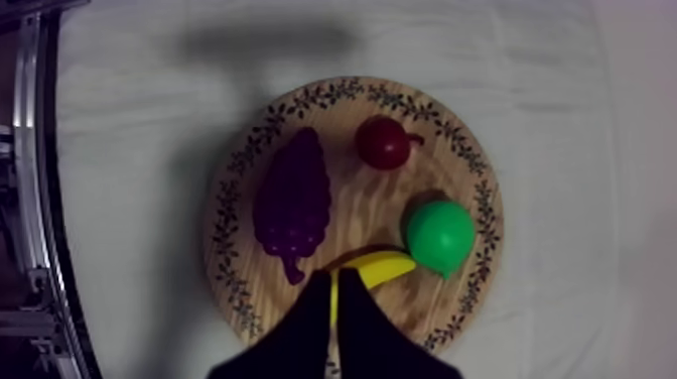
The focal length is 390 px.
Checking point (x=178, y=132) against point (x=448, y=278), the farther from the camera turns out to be point (x=448, y=278).
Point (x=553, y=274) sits 17.2in from the camera.
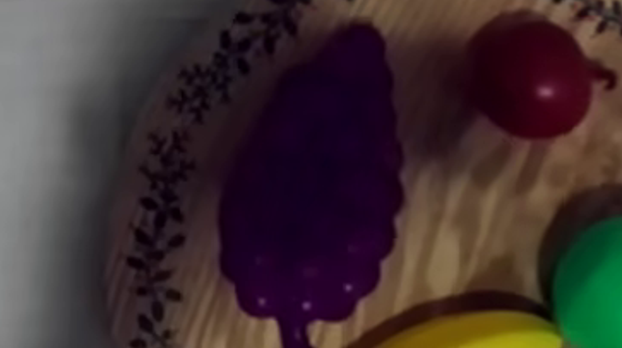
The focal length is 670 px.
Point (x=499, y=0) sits 10.3in from the camera.
